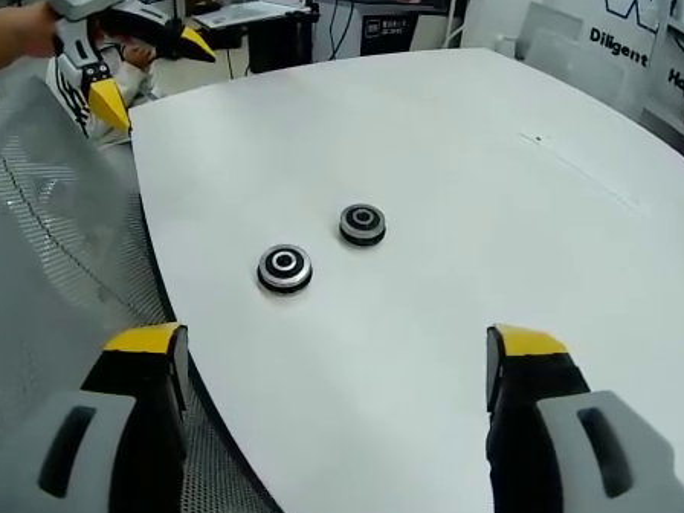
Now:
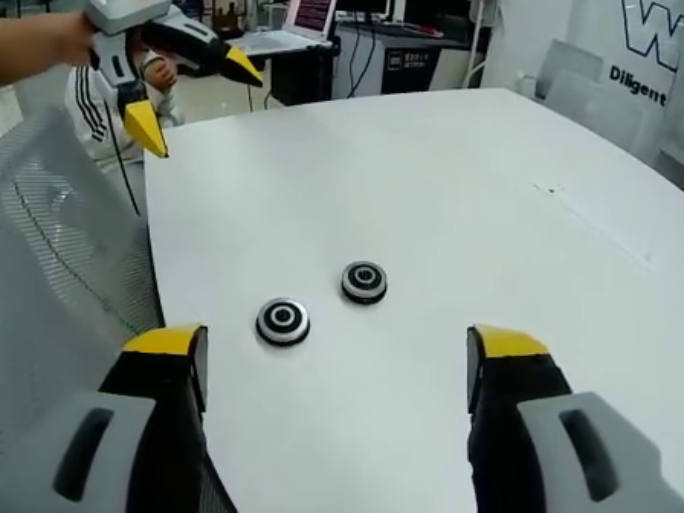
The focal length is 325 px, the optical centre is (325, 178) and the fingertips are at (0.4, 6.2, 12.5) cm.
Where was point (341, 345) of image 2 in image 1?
[343, 289]
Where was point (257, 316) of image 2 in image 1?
[258, 264]
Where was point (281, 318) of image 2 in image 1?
[283, 263]
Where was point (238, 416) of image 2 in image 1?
[246, 368]
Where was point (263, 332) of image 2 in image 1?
[264, 278]
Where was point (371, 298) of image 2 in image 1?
[371, 239]
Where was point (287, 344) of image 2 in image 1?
[290, 289]
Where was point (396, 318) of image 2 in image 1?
[396, 259]
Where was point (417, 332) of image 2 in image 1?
[419, 271]
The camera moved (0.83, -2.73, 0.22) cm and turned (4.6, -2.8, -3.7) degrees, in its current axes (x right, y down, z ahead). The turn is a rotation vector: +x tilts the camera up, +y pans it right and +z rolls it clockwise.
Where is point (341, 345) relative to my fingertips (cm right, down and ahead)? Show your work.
In image 1: (343, 289)
Lens distortion: too large to triangulate
Estimated depth: about 24.1 cm
Right of the camera: about 1.3 cm
Down from the camera: about 13.8 cm
Offset = (right, down, depth) - fingertips = (1.3, 13.8, 24.1) - (0.4, 6.2, 12.5) = (0.9, 7.6, 11.6) cm
Between the fingers? no
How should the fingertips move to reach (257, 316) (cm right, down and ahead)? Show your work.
In image 1: (258, 264)
Lens distortion: too large to triangulate
Estimated depth: about 24.4 cm
Right of the camera: about -5.6 cm
Down from the camera: about 11.3 cm
Offset = (right, down, depth) - fingertips = (-5.6, 11.3, 24.4) - (0.4, 6.2, 12.5) = (-6.0, 5.1, 11.9) cm
Between the fingers? no
